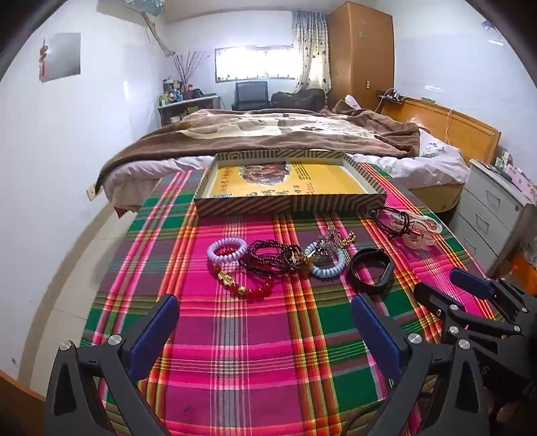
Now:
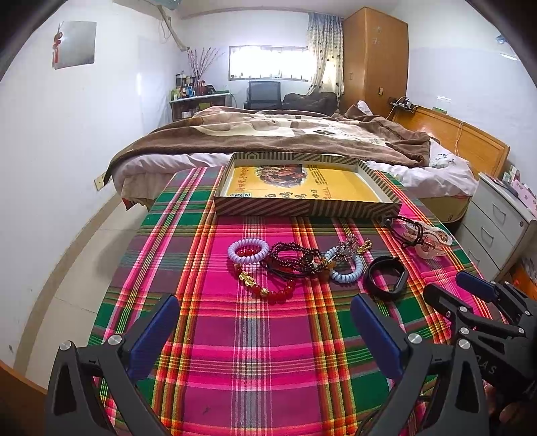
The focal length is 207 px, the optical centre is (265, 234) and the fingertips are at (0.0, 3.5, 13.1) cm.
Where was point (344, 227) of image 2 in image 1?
[326, 221]
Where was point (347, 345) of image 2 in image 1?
[328, 342]
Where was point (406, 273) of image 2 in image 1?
[392, 264]
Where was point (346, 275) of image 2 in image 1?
[327, 270]
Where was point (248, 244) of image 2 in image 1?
[228, 243]
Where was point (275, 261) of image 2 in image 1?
[254, 259]
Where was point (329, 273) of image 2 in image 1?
[309, 269]
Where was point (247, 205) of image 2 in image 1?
[229, 205]
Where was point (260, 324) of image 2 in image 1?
[238, 322]
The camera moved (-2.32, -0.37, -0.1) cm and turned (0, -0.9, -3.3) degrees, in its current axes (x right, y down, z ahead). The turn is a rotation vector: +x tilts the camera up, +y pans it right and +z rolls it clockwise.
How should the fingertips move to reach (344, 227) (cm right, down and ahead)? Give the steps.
Match in image 1: (326, 221)
Lens distortion: too large to triangulate
Estimated depth: about 30.7 cm
Right of the camera: about 12.3 cm
Down from the camera: about -1.0 cm
Offset = (right, down, depth) - fingertips = (12.3, -1.0, 30.7) - (0.0, 3.5, 13.1) = (12.3, -4.5, 17.6) cm
Between the fingers? no
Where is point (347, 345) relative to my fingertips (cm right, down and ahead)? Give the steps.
Match in image 1: (328, 342)
Lens distortion: too large to triangulate
Estimated depth: about 16.5 cm
Right of the camera: about 7.8 cm
Down from the camera: about 10.6 cm
Offset = (right, down, depth) - fingertips = (7.8, 10.6, 16.5) - (0.0, 3.5, 13.1) = (7.8, 7.1, 3.4) cm
Between the fingers? no
